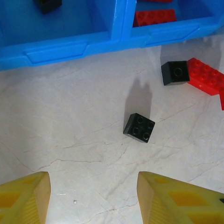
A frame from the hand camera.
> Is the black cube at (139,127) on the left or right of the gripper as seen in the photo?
Right.
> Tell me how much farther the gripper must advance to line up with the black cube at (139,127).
Something like 0.15 m.
